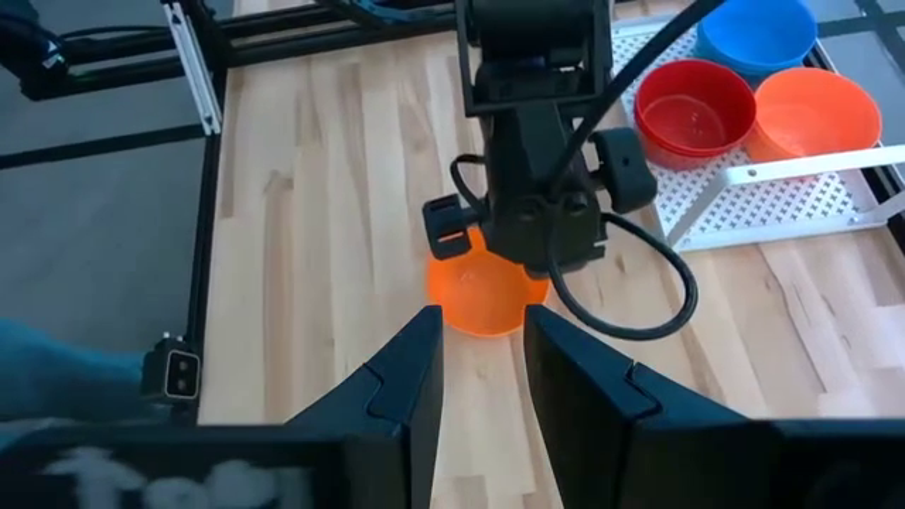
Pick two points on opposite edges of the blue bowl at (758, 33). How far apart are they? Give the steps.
True size ≈ 12.6 cm
Edge pixels: (699, 37), (816, 37)
Size in the image = 816 - 699 = 117 px
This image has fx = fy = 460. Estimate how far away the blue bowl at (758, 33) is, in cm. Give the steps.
Distance from the camera = focal length × true size / size in the image = 460 × 12.6 / 117 = 49.5 cm
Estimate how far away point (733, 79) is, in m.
0.48
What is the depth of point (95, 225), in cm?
153.1
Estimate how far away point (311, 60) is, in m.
0.63
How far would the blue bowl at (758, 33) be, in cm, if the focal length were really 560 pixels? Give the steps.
Distance from the camera = focal length × true size / size in the image = 560 × 12.6 / 117 = 60.3 cm
